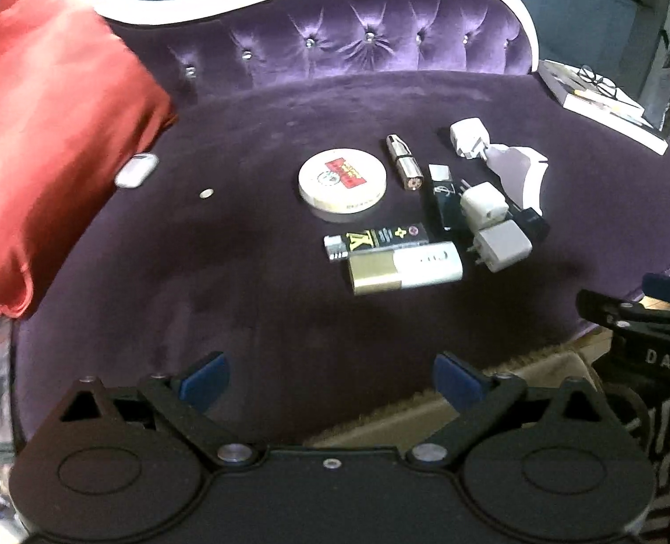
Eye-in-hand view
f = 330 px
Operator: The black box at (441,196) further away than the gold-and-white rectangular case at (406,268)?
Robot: Yes
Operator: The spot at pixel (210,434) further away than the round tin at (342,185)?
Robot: No
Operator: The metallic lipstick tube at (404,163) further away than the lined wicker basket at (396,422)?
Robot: Yes
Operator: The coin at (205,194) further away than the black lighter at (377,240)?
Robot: Yes
